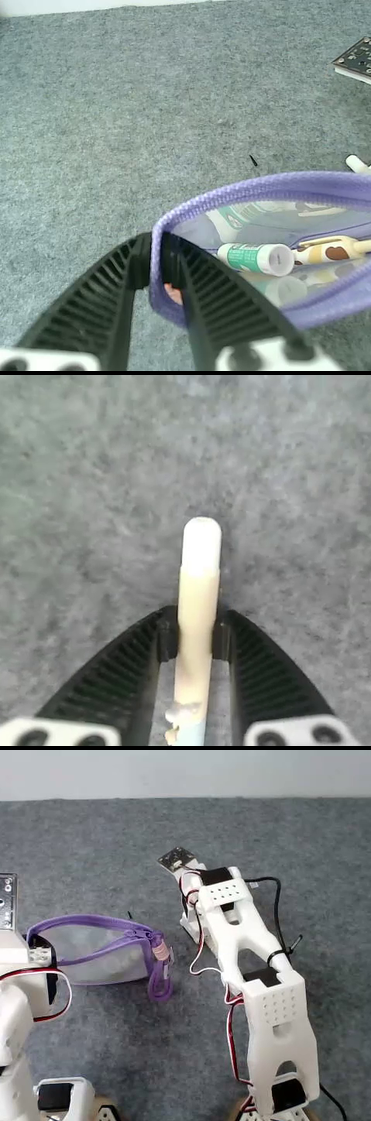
### For this image, determine the depth of the cream-white pen located at (199, 584). I need it in millimetres.
116

### What's the depth of point (360, 436) in this frame in millimetres?
101

### What depth would a depth sensor at the camera report for point (70, 557) in millimetres?
117

